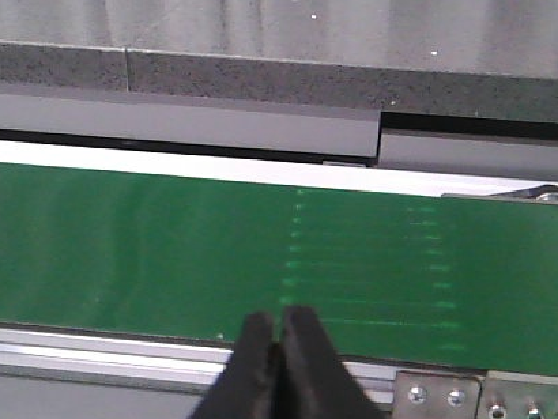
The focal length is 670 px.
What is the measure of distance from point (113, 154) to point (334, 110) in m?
0.20

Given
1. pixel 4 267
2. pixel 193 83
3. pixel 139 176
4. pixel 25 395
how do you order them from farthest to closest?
pixel 193 83, pixel 139 176, pixel 25 395, pixel 4 267

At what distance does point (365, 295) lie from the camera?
318 millimetres

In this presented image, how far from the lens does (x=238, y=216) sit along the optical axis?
14.82 inches

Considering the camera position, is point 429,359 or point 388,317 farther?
point 388,317

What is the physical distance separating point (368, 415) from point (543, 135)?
1.814 feet

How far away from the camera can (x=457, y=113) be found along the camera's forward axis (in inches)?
22.02

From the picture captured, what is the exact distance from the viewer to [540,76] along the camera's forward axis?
54.0cm

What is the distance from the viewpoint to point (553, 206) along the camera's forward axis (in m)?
0.40

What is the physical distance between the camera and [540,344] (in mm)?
291

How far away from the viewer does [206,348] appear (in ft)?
0.94

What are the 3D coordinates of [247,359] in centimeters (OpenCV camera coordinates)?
(-0.4, 2.1, 9.4)

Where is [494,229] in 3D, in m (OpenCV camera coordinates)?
(0.120, 0.011, 0.374)

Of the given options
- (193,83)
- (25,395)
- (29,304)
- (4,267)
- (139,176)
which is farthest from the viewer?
(193,83)

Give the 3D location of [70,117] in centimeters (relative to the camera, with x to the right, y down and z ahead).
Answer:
(-19.1, -8.4, 61.0)

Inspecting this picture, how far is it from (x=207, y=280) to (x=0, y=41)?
0.36 meters

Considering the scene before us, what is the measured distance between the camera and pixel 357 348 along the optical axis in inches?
11.25

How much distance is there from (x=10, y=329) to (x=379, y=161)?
1.268 feet

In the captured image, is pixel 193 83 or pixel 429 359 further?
pixel 193 83

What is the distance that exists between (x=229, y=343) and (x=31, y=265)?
0.367 feet

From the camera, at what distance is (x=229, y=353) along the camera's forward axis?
284 millimetres

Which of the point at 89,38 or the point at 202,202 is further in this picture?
the point at 89,38

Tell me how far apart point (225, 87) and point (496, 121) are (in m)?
0.24
